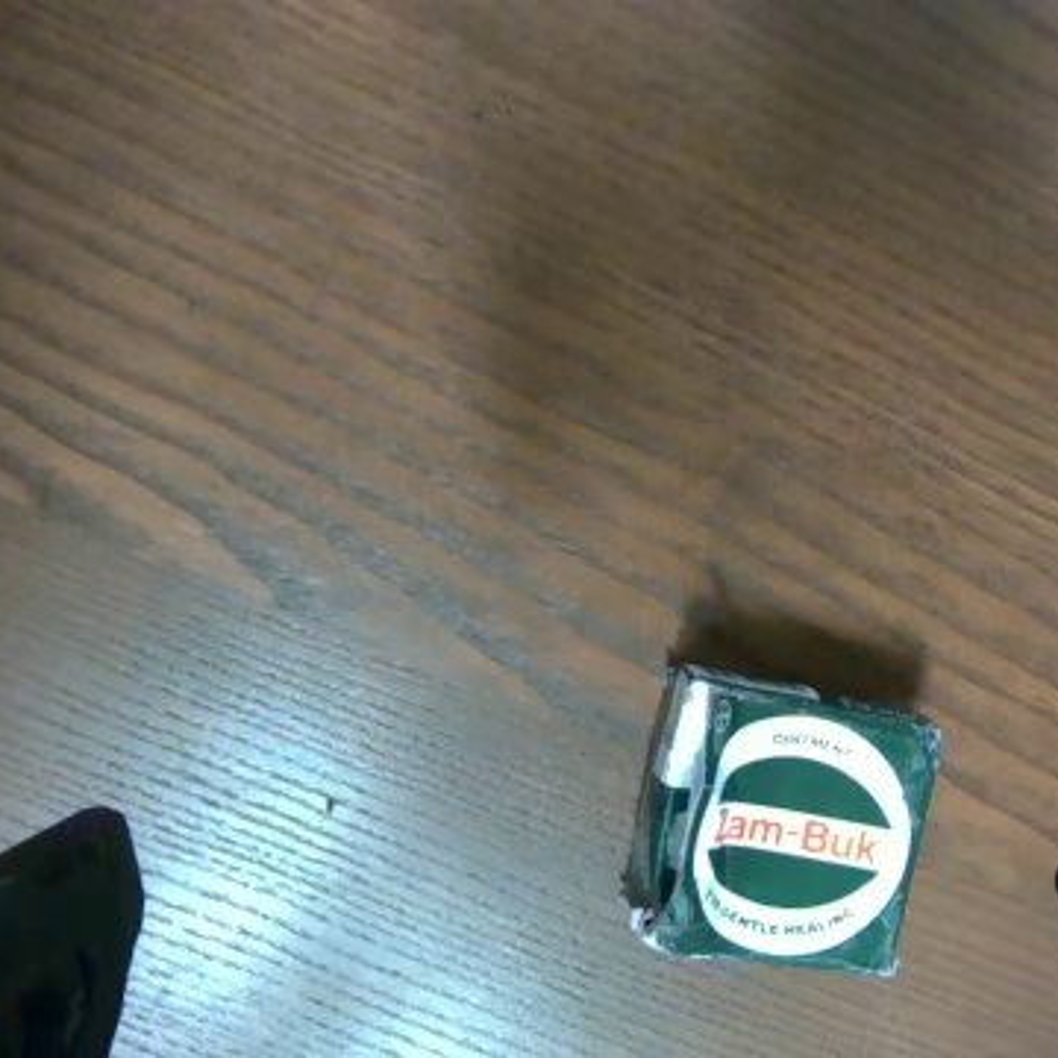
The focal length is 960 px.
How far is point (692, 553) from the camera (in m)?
0.241
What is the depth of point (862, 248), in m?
0.240
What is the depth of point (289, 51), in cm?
22.7
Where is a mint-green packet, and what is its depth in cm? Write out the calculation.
Location: (783, 806)
Edge pixels: (641, 800), (914, 857)
Apparent span = √((914 − 641)² + (857 − 800)²) = 279 px
Physical span ≈ 6.5 cm
Distance = focal length × physical span / apparent span = 960 × 6.5 / 279 = 22.4 cm
